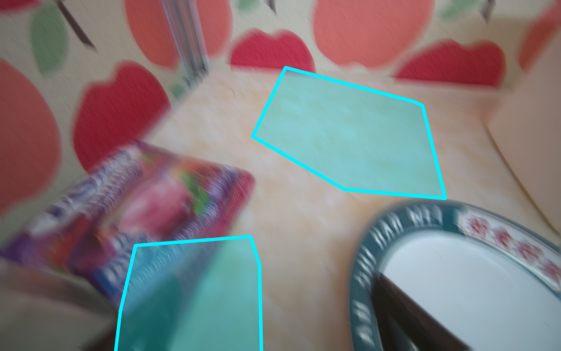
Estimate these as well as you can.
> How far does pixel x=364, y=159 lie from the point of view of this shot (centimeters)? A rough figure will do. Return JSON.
{"answer_cm": 23}
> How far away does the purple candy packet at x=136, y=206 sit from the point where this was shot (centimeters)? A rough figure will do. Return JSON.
{"answer_cm": 15}
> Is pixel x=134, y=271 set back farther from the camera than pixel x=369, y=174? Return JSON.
{"answer": false}
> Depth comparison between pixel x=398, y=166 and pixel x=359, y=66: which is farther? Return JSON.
{"answer": "pixel x=359, y=66"}
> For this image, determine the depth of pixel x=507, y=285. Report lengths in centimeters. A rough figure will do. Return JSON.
{"answer_cm": 14}
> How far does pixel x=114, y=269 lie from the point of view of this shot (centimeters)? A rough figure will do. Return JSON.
{"answer_cm": 12}
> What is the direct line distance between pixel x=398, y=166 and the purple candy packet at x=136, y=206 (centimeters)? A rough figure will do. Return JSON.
{"answer_cm": 26}
